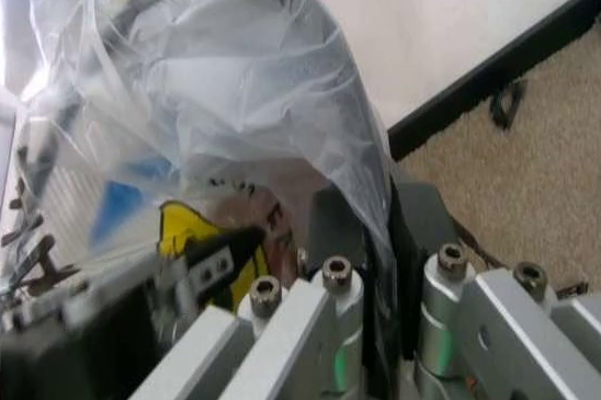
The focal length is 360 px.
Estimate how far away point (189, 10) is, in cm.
13.9
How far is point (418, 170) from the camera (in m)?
0.537
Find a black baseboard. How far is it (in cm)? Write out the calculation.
Position in the image: (495, 64)
Edge pixels: (491, 56), (510, 82)
Span in pixels = √((510 − 491)² + (82 − 56)²) = 32 px
Physical span ≈ 4.6 cm
Distance from the camera = focal length × physical span ÷ span in pixels = 360 × 4.6 ÷ 32 = 51.7 cm
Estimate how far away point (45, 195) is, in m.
0.175
